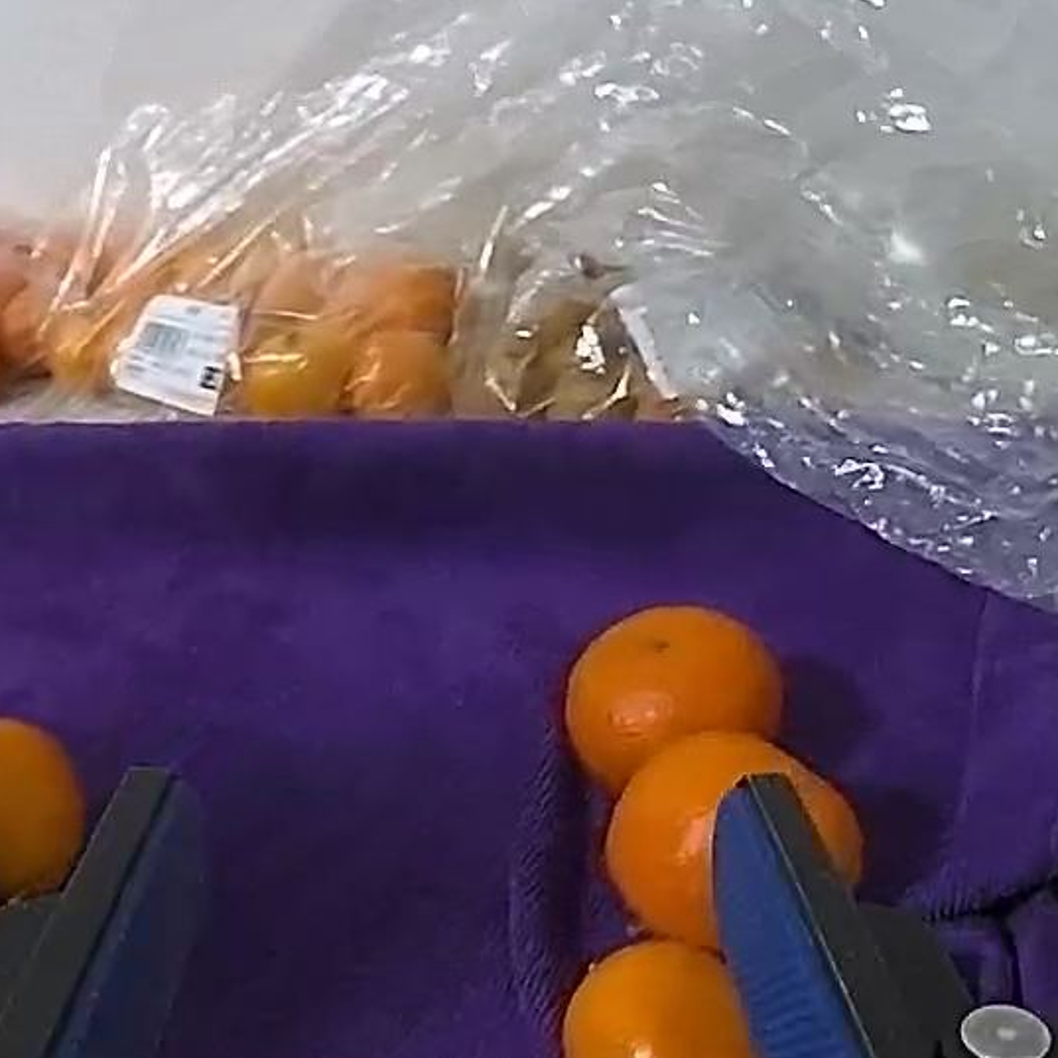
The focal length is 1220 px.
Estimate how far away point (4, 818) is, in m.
0.228
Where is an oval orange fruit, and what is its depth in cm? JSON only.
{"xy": [668, 674], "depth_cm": 22.3}
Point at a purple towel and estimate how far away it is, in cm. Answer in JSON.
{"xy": [339, 629], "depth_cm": 29.7}
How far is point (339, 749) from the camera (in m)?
0.262
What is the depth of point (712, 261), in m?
0.306
